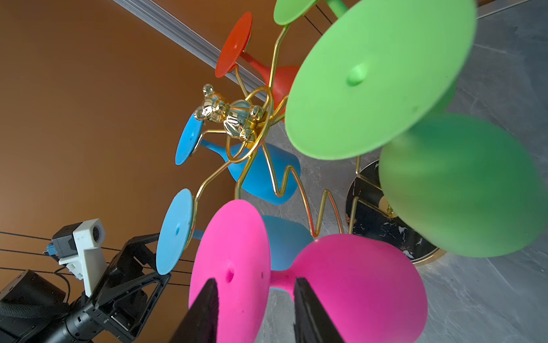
3D distance between the point at 170,318 and the point at 355,270: 77.7cm
the point at 170,318 z-depth: 71.2cm
range the point at 114,231 to the point at 468,106: 80.6cm
the point at 355,270 depth from viewpoint: 16.0cm
the point at 177,216 distance from lens: 21.9cm
estimated depth of the point at 468,106: 34.0cm
closer: the point at 380,112 or the point at 114,231: The point at 380,112
range the point at 61,195 to the point at 380,112: 72.6cm
